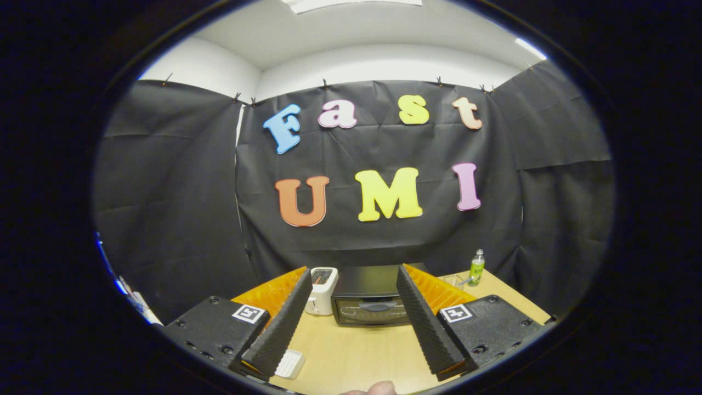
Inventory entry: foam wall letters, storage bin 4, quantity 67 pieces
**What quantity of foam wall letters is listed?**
The entry lists 67 pieces.

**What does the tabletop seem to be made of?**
Light wood or wood laminate.

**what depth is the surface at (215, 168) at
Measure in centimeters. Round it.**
81

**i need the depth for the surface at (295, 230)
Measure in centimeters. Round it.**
98

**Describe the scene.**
A gripper with two dark jaws is held over a light wooden table, seen through a wide round lens. On the table are a black oven-like box, a white appliance and a small green bottle. Behind them, colorful letters are fixed to a black cloth backdrop.

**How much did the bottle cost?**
The photo can't tell.

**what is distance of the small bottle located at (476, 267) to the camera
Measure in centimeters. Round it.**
62

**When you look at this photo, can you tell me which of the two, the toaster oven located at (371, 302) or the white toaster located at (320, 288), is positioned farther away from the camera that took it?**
white toaster

